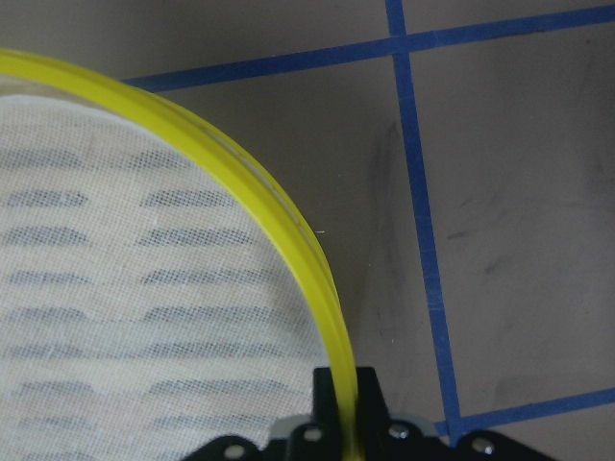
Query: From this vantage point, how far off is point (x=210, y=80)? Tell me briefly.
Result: Looks like 10.2 inches.
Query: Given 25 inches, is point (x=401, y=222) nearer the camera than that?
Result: yes
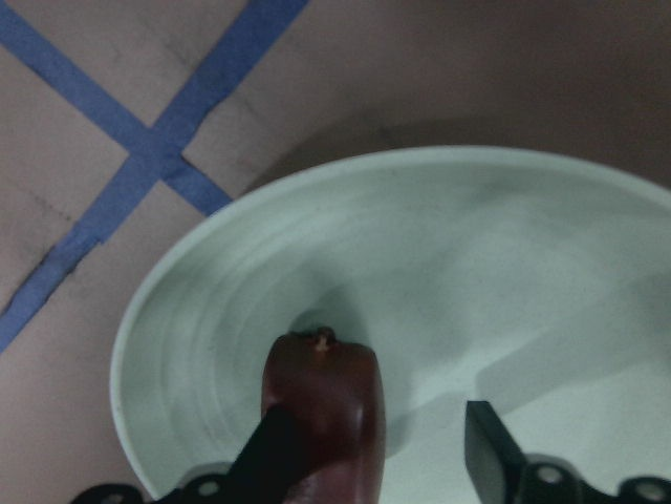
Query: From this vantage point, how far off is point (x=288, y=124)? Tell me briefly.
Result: Looks like 4.9 inches.
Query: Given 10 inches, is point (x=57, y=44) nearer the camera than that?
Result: yes
